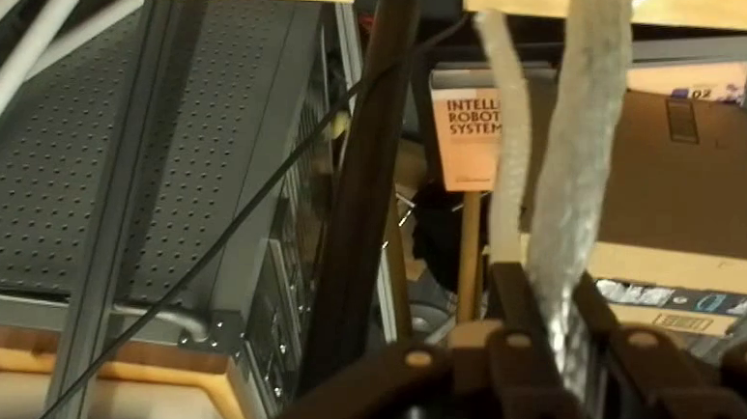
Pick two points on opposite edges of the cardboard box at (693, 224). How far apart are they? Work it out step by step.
Physical size ~ 31.6 cm
Endpoints: (677, 329), (713, 103)
Apparent size = sqrt((713 - 677)**2 + (329 - 103)**2) = 229 px
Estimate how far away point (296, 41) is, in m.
1.325
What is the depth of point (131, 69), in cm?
107.5
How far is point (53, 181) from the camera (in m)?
1.082
